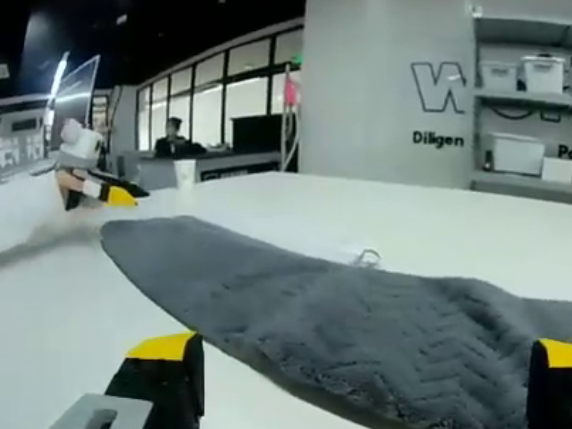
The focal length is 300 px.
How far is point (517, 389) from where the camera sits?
0.111 m

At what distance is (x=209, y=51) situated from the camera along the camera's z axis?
14.891ft

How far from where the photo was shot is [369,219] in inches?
20.27

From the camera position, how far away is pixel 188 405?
0.071m

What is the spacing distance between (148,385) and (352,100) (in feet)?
9.259

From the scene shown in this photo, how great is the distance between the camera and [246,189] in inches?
33.76

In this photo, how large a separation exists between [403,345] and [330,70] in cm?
288.3

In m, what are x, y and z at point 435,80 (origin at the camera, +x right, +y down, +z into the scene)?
(1.219, -1.163, 2.145)

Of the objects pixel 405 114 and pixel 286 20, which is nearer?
pixel 405 114

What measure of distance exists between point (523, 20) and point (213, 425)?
2261mm

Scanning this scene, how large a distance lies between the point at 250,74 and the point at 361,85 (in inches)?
85.20

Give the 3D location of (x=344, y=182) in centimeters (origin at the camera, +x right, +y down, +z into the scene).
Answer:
(18.7, -10.4, 95.6)

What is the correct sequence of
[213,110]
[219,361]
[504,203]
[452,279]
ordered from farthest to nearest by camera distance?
1. [213,110]
2. [504,203]
3. [452,279]
4. [219,361]

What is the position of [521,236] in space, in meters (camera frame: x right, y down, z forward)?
(0.372, 0.039, 0.372)

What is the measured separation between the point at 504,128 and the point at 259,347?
2517mm

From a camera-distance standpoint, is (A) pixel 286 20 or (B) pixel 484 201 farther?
(A) pixel 286 20

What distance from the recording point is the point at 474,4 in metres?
1.725

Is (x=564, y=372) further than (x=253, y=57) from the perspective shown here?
No

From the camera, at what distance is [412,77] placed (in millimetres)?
2265

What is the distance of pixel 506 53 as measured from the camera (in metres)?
1.648

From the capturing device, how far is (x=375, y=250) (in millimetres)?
371

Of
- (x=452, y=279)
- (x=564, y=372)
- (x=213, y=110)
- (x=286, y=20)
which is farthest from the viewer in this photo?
(x=213, y=110)

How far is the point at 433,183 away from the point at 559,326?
246.6 cm
